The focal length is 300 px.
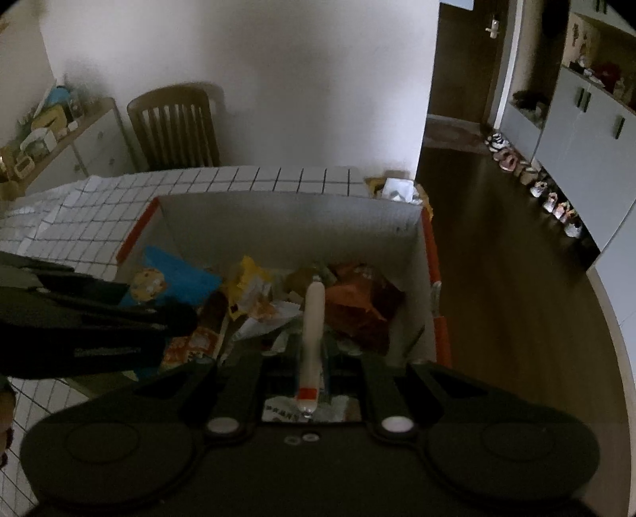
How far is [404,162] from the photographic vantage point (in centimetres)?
111.7

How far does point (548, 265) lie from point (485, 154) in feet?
3.816

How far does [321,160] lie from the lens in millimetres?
1146

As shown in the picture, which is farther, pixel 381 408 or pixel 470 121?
pixel 470 121

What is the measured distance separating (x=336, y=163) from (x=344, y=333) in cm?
103.7

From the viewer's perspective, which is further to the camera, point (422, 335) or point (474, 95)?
point (474, 95)

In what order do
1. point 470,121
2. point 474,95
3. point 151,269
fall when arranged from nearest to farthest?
point 151,269
point 474,95
point 470,121

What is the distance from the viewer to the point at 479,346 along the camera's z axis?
1016 mm

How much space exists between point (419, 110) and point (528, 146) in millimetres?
1543

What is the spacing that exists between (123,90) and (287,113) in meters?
0.721

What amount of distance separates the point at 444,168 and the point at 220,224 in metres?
1.912

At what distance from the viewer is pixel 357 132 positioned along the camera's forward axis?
1030 millimetres

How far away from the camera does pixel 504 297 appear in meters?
1.150

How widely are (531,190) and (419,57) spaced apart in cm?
144.8

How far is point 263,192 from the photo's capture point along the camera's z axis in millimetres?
266

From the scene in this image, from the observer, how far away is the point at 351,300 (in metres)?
0.240

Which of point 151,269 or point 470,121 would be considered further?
point 470,121

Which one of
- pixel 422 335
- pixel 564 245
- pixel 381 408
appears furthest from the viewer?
pixel 564 245

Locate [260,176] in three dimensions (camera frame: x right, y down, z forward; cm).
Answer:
(-8.6, -15.6, 46.5)

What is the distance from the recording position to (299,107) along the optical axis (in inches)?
37.95

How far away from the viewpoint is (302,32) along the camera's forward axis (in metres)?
0.731

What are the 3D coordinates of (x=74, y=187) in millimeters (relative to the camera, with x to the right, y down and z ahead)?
(-547, -192, 496)

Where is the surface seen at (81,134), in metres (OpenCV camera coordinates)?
(-0.867, -0.514, 0.766)
